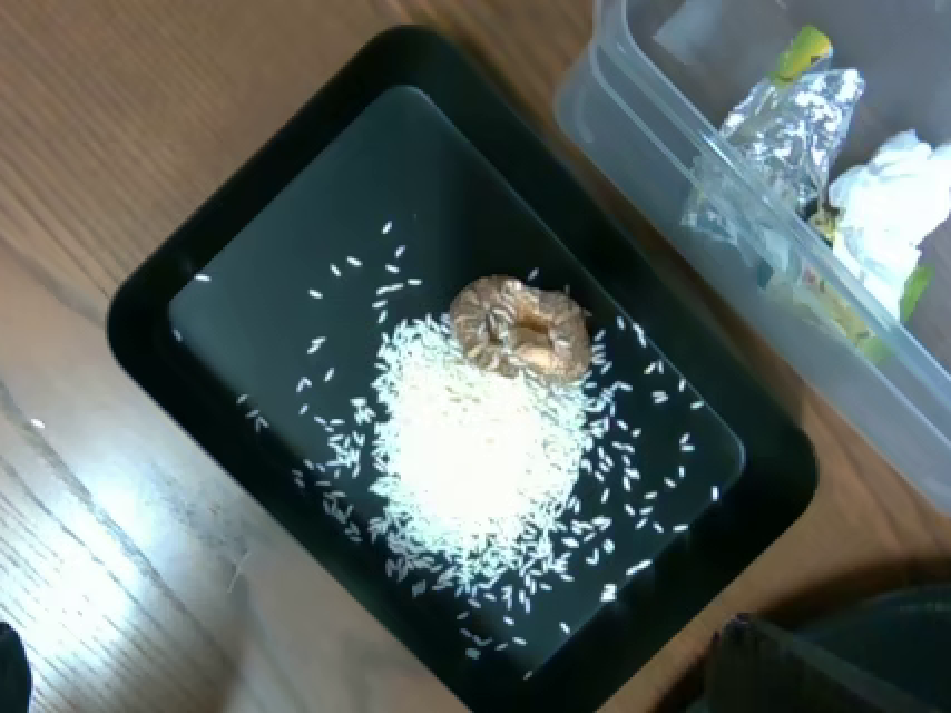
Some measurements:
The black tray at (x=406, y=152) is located 10.7 in from the end effector's fingertips.
